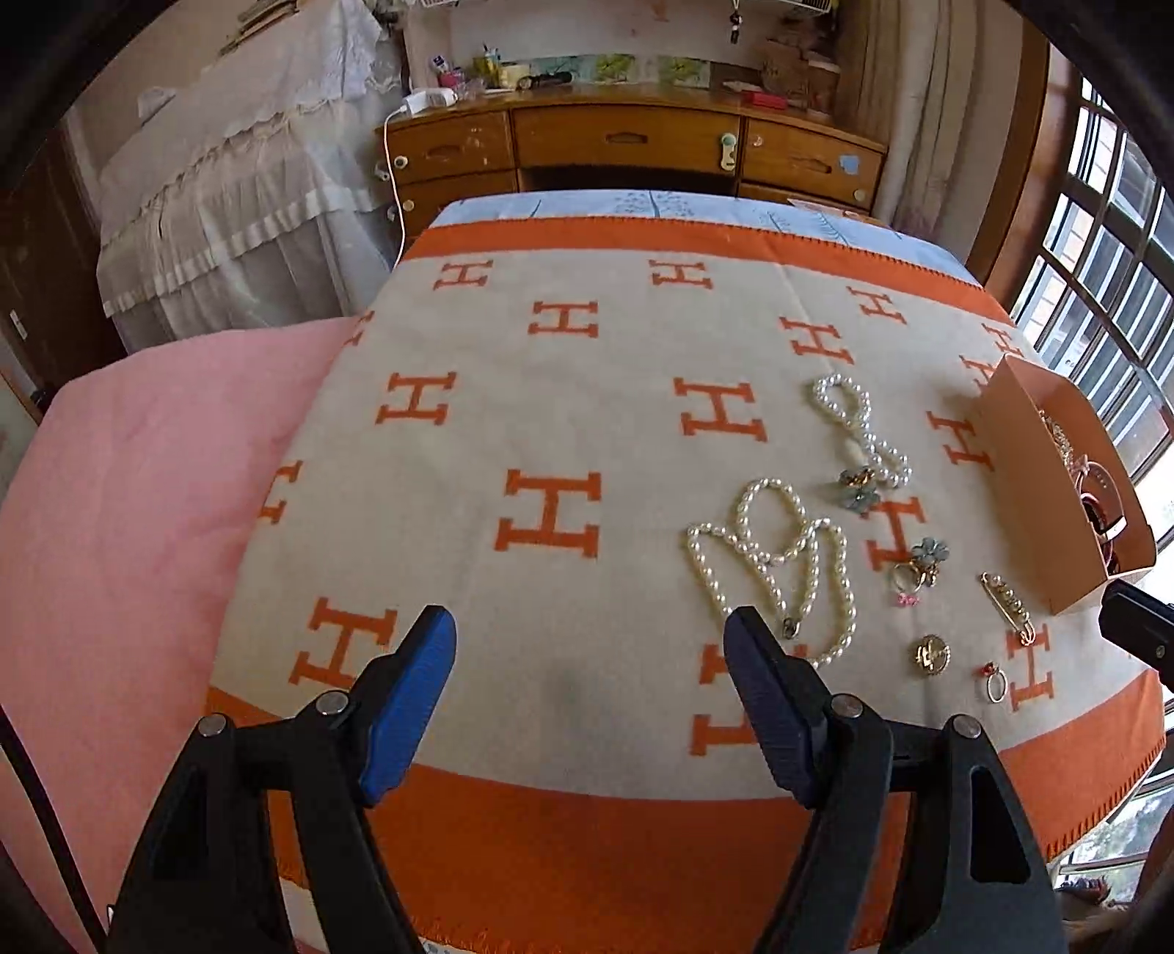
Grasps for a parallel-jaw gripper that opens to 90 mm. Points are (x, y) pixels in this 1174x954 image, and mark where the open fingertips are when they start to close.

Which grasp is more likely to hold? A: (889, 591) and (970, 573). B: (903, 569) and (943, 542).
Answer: B

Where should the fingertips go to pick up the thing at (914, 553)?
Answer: [[905, 528], [944, 588]]

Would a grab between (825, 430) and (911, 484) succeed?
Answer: No

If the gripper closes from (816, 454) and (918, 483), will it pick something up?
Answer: No

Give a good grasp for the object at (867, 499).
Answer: [[809, 463], [902, 521]]

